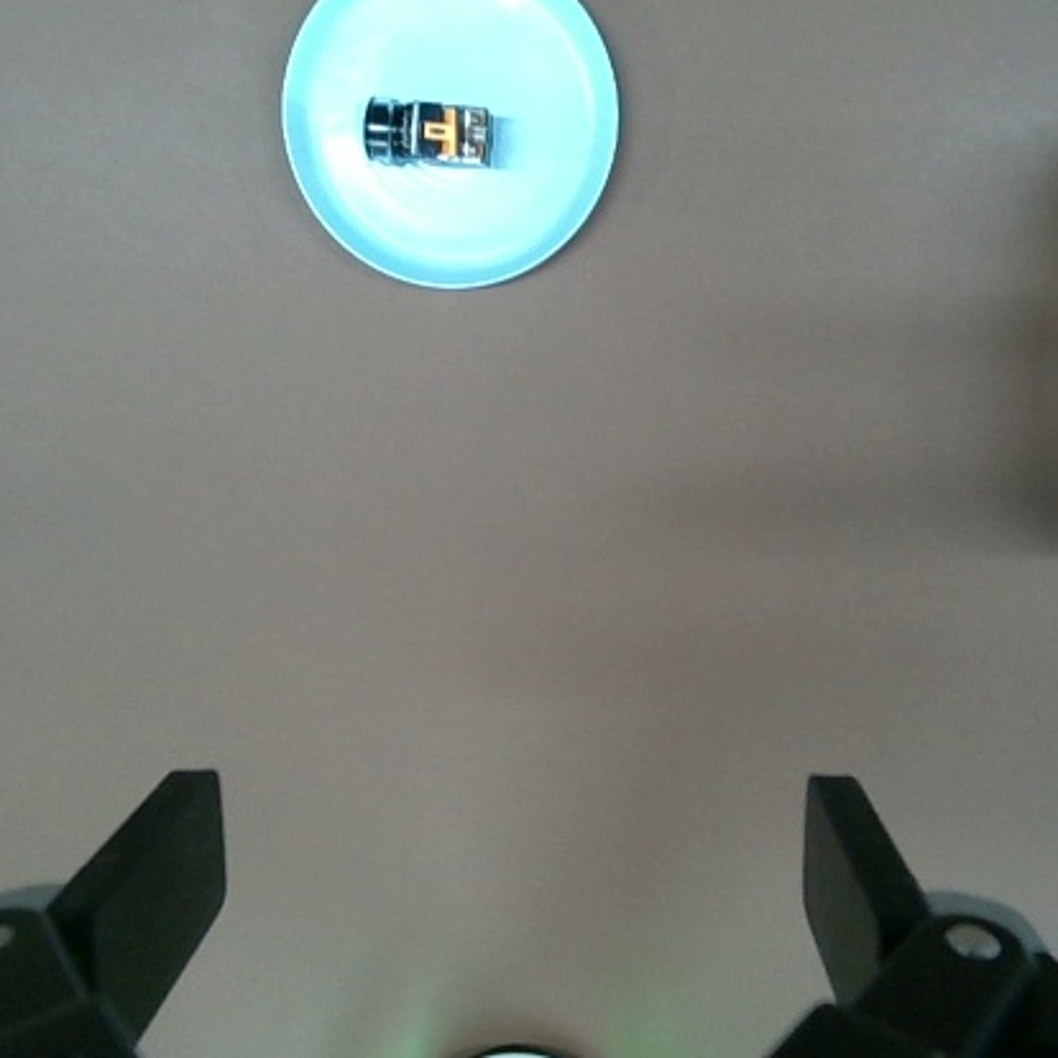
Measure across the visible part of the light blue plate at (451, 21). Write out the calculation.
Physical size ≈ 18.3 cm
Edges: (284, 112), (617, 112)
Size in pixels = 617 - 284 = 333 px
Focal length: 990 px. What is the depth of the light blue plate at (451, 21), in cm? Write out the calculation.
Distance from the camera = focal length · physical size / size in pixels = 990 · 18.3 / 333 = 54.4 cm
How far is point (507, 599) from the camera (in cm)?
62.4
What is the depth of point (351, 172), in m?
0.56
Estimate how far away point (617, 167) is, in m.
0.57
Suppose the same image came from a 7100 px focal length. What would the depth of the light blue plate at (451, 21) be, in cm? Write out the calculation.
Distance from the camera = focal length · physical size / size in pixels = 7100 · 18.3 / 333 = 390.2 cm
